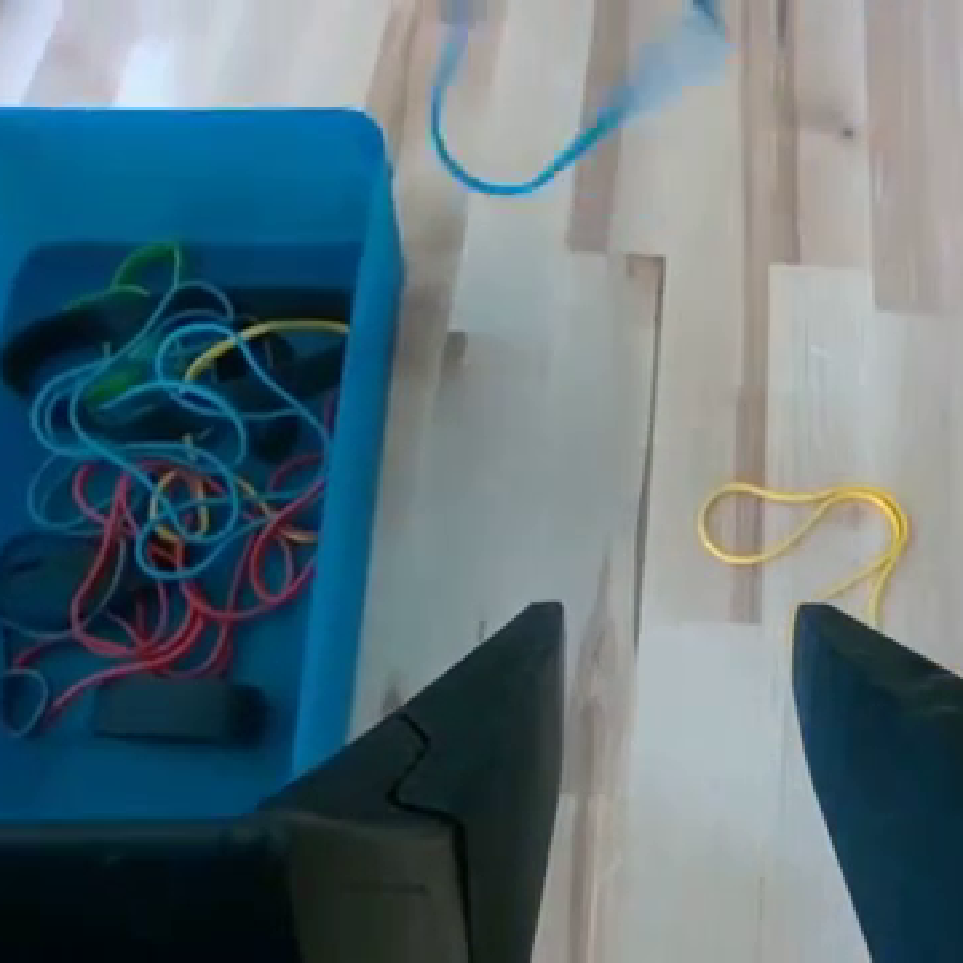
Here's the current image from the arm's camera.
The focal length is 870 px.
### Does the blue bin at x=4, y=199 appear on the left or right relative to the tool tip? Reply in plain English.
Hmm, left.

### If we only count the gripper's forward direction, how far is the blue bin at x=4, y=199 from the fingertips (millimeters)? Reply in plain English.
Around 272 mm forward.

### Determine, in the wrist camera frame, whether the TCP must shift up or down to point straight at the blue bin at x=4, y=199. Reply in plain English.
I'd say up.

